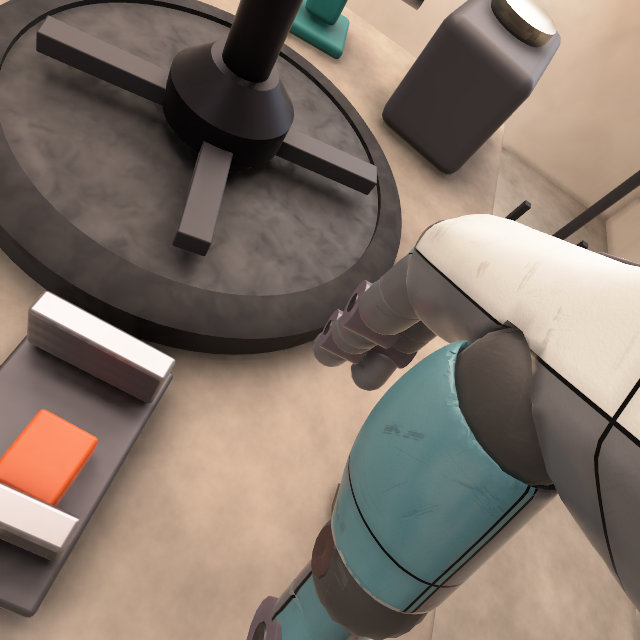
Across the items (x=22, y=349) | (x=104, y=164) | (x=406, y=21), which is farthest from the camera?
(x=406, y=21)

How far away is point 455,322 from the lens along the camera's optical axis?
4.76 inches

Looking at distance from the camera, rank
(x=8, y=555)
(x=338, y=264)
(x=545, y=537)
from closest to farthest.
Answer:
(x=8, y=555)
(x=338, y=264)
(x=545, y=537)

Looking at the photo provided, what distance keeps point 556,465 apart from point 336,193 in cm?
65.7

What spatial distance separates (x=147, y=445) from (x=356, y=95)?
742 mm

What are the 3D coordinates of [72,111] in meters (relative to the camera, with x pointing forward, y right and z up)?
(0.570, -0.275, 0.231)

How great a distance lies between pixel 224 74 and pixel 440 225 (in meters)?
0.48

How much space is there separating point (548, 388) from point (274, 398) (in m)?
0.51

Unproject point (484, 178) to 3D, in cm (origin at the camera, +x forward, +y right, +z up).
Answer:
(102.0, 32.7, 28.1)

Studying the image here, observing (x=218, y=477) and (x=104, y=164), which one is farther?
(x=104, y=164)

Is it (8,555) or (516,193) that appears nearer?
(8,555)

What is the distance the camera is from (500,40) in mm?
799

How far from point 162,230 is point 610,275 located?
519 mm

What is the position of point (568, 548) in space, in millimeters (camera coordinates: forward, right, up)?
(1726, 835, -768)

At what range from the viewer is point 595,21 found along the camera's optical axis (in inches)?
91.72

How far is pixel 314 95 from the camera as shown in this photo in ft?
2.61

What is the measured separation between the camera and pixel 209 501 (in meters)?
0.49

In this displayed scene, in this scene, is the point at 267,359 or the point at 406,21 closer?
the point at 267,359

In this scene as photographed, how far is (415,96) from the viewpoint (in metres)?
0.87

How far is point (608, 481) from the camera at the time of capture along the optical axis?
0.07 meters

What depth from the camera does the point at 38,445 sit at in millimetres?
382

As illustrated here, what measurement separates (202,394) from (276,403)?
0.08 m

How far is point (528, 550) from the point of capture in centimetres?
164.6
